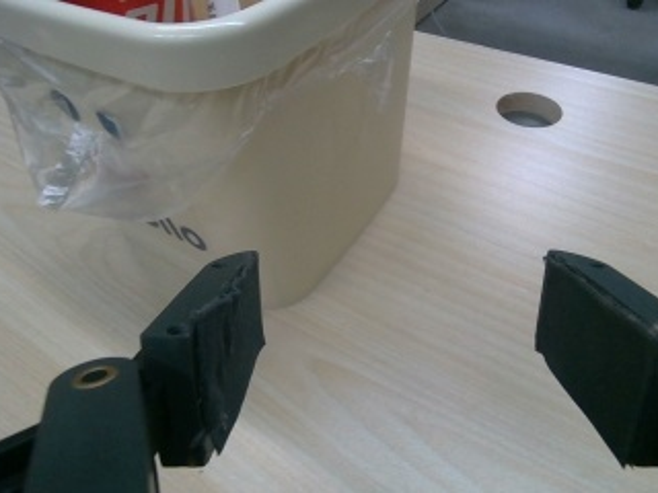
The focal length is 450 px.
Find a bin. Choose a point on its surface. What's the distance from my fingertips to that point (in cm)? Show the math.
Where the fingertips would meet: at (394, 272), depth ≈ 11.2 cm
Bin: at (210, 128), depth ≈ 13.9 cm
Forward = object depth − fingertip depth = 13.9 − 11.2 = 2.7 cm
Right of the fingertips ≈ -5.5 cm
Down from the fingertips ≈ -4.3 cm
Distance = √(forward² + right² + down²) = √(2.7² + (-5.5)² + (-4.3)²) = 7.5 cm
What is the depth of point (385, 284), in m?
0.244
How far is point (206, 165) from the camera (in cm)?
15.0
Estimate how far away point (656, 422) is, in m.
0.068
